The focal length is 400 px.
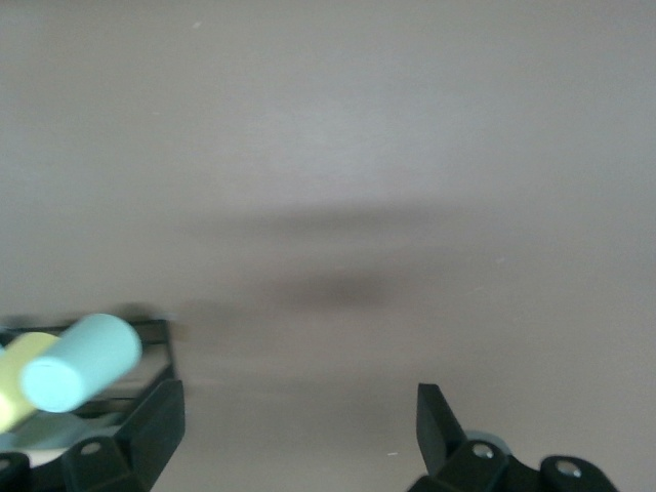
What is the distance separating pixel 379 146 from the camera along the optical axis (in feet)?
1.521

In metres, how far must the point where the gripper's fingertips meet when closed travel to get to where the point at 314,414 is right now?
0.403

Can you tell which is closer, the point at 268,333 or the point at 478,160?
the point at 478,160

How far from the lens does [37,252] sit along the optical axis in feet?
1.638

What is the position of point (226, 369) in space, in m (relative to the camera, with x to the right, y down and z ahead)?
(-0.138, 0.161, 0.523)

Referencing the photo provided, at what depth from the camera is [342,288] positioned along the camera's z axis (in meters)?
0.498

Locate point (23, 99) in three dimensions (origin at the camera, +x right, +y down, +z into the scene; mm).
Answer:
(-363, -174, 464)

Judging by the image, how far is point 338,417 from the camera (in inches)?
20.94

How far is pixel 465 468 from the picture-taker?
9.7 centimetres

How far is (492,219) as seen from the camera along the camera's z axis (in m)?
0.477

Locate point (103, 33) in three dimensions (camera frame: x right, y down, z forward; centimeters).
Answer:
(-26.0, -24.5, 44.8)

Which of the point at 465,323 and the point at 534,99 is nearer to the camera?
the point at 534,99

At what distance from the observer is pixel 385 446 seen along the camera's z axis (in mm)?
539

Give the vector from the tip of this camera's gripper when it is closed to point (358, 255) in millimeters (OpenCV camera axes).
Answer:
(45, -50, 325)

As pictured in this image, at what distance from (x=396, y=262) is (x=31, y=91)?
0.478 metres

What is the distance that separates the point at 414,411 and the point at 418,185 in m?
0.299

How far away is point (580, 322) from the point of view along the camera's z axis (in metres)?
0.499

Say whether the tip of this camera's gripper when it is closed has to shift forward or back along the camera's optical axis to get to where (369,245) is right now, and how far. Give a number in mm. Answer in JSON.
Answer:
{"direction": "forward", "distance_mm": 323}

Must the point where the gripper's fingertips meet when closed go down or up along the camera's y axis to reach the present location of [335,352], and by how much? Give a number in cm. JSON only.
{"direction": "down", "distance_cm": 7.6}

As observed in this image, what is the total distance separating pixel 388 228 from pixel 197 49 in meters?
0.302

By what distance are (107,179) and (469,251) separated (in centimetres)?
45.1

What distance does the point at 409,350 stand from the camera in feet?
1.677

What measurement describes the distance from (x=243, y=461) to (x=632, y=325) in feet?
1.788

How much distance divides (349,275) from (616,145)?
1.140 feet
